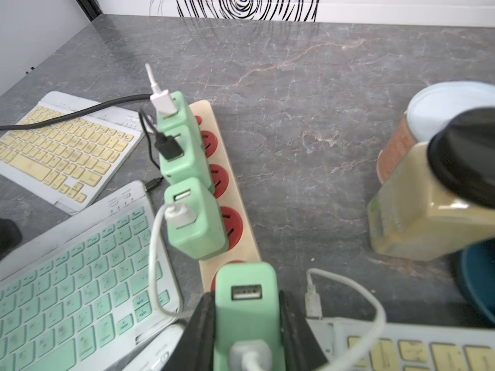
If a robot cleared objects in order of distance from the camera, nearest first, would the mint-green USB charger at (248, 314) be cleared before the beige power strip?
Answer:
yes
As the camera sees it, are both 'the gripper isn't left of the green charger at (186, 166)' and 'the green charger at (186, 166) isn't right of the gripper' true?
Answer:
yes
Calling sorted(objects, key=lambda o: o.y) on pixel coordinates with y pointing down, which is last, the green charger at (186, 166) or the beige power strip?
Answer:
the beige power strip
